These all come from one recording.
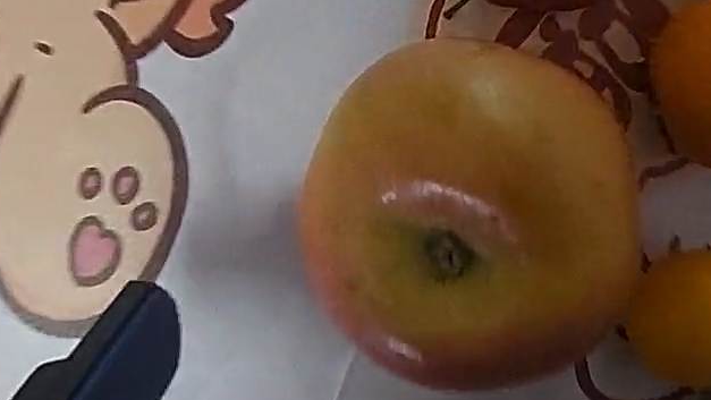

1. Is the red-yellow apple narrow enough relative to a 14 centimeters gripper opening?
yes
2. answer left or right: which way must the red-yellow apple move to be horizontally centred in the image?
left
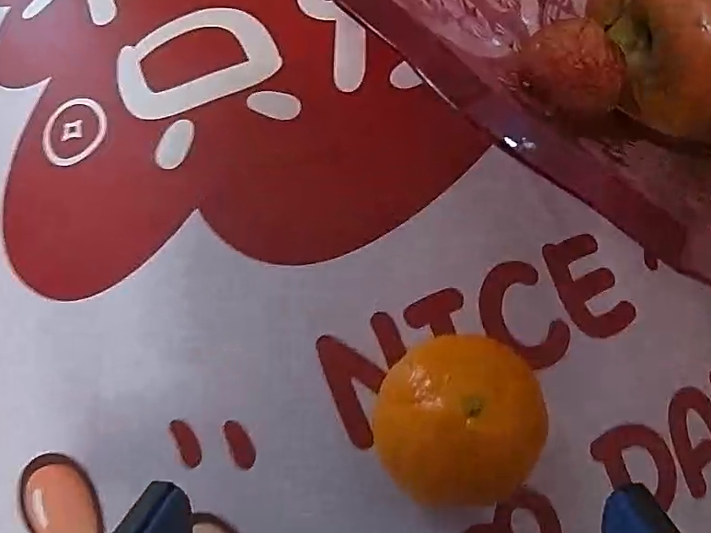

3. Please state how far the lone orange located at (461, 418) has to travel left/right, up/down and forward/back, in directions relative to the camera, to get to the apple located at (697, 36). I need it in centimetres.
right: 7.1; up: 10.1; forward: 0.8
